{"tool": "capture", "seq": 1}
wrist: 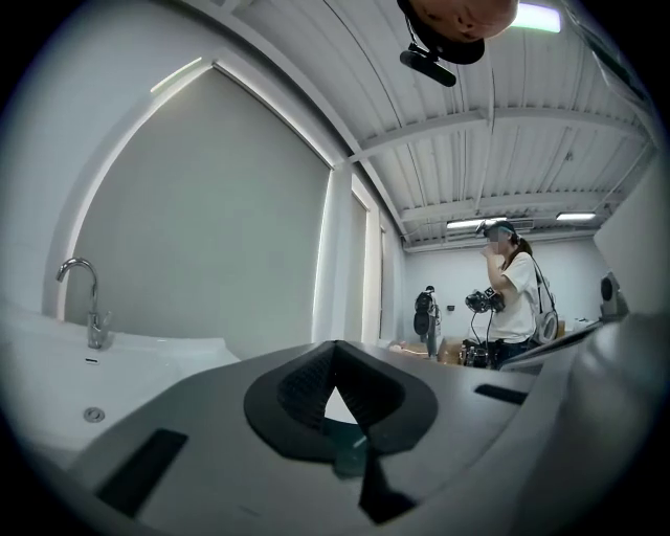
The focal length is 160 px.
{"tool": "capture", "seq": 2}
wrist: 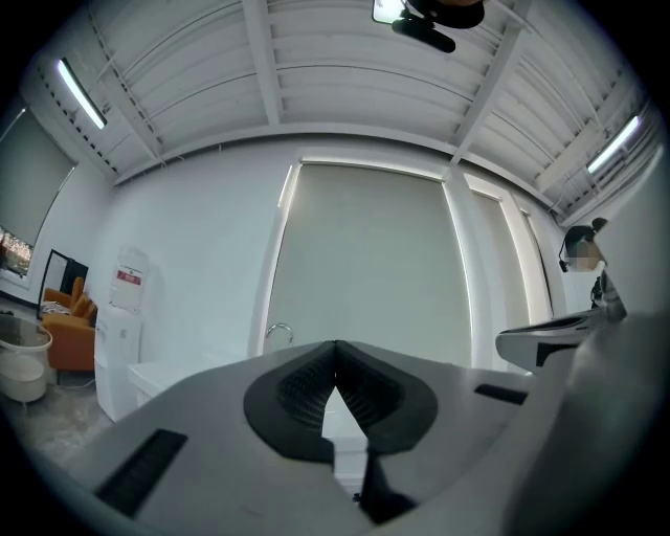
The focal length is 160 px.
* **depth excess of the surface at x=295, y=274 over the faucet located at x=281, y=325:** 0.38 m
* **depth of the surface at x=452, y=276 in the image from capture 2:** 1.10 m
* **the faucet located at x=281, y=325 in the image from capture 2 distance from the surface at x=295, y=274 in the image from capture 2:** 0.44 m
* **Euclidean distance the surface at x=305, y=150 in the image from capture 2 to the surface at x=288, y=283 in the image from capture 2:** 1.31 m
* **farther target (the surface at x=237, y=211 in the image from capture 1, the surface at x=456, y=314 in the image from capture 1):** The surface at x=456, y=314 in the image from capture 1
